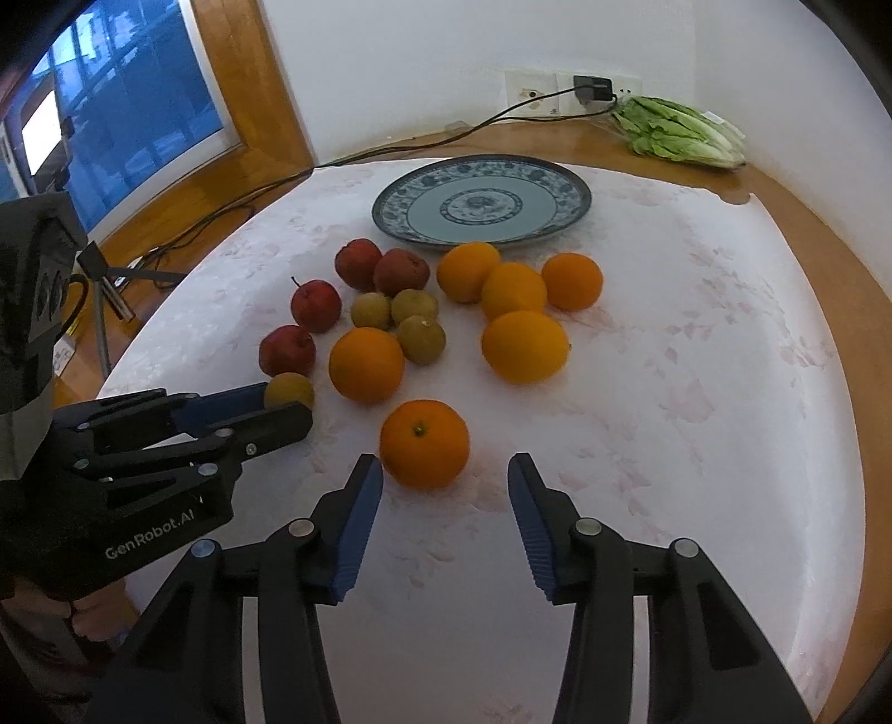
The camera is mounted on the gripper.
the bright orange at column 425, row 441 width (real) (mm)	33
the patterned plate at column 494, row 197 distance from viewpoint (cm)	26.1
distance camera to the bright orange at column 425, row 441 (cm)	12.1
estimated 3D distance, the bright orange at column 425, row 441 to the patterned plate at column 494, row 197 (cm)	22.7
